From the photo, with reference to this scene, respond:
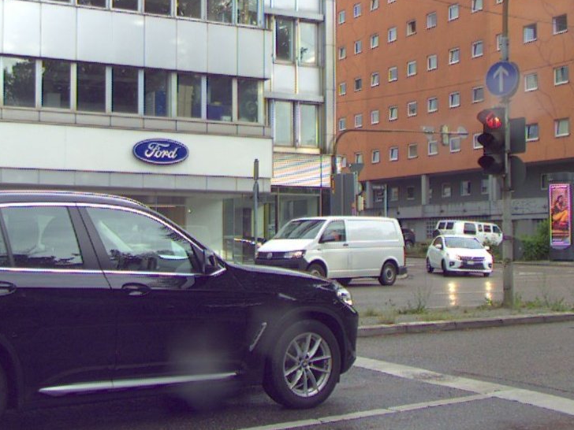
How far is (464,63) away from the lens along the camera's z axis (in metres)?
74.1

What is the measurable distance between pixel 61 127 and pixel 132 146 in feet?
8.42

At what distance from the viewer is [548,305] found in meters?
13.7

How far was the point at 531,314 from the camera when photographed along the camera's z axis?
1325 centimetres

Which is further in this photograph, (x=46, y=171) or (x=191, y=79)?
(x=191, y=79)

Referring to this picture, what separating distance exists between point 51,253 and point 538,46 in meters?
67.0

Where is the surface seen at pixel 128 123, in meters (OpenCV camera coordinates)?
(-5.47, -3.05, 26.26)

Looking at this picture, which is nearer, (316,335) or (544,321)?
(316,335)

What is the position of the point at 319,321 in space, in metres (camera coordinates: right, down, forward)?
(0.25, 0.86, 6.71)

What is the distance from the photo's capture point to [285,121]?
34.9 m

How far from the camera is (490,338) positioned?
10.6m

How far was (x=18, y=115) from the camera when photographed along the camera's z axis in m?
24.1

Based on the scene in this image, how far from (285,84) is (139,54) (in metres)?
9.22

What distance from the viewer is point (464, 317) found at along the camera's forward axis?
12280 mm

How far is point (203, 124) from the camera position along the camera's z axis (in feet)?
91.5

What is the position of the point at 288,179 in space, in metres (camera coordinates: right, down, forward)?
(-0.06, -1.46, 33.71)

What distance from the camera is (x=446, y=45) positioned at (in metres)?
76.4

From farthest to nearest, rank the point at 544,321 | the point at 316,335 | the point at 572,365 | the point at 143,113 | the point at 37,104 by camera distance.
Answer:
the point at 143,113
the point at 37,104
the point at 544,321
the point at 572,365
the point at 316,335

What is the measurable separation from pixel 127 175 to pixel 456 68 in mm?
53837

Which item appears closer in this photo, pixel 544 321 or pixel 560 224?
pixel 544 321

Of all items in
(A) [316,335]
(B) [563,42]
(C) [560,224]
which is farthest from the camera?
(B) [563,42]

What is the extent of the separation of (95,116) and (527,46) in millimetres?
50748

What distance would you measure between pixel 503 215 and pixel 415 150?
44.2 feet
